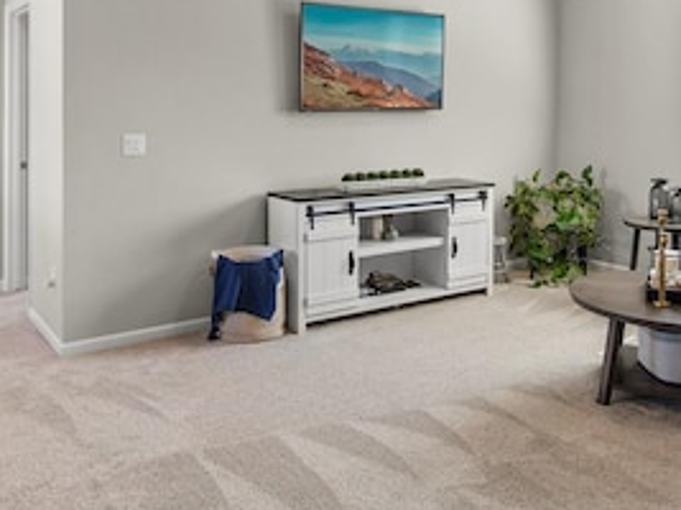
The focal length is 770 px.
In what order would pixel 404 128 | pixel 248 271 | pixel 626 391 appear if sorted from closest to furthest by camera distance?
pixel 626 391, pixel 248 271, pixel 404 128

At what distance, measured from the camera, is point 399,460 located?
302 centimetres

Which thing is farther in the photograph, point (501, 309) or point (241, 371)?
point (501, 309)

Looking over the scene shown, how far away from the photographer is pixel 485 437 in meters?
3.19

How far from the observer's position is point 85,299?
4.37 meters

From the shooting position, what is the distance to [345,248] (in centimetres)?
480

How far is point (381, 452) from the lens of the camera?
309 cm

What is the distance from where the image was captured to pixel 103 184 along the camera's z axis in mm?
4357

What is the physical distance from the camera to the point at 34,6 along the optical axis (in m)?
4.58

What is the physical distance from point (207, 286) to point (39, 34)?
177 centimetres

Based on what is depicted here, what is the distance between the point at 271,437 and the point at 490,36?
3.85 metres

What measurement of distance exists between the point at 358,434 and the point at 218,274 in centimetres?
157

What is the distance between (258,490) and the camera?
283cm

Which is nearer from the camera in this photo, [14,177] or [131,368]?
[131,368]

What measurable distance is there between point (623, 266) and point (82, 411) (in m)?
4.11

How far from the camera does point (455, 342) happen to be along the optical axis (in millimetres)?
4419

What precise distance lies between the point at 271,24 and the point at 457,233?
187 centimetres

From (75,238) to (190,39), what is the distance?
4.26 feet

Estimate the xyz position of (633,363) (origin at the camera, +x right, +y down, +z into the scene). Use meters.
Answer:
(1.43, 0.51, 3.73)

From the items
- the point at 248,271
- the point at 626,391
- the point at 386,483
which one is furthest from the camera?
the point at 248,271

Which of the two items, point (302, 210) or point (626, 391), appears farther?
point (302, 210)

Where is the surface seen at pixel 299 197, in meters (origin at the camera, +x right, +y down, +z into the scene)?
(-0.23, -0.36, 4.68)

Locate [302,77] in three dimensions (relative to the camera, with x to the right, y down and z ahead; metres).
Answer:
(-0.24, -1.15, 4.86)
